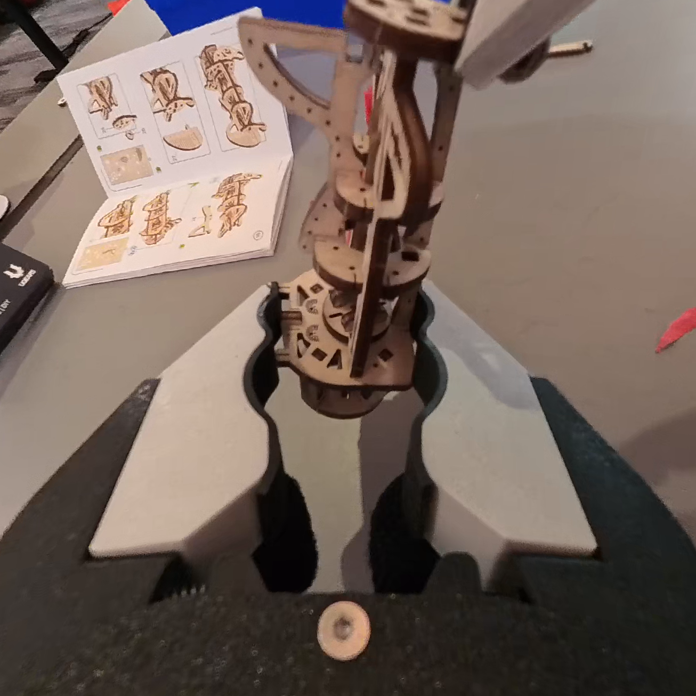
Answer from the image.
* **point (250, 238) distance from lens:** 258 millimeters.
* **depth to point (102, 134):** 319 millimeters.
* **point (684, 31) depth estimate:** 239 millimeters.
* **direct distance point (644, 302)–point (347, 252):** 142 millimeters.
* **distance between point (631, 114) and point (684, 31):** 75 millimeters.
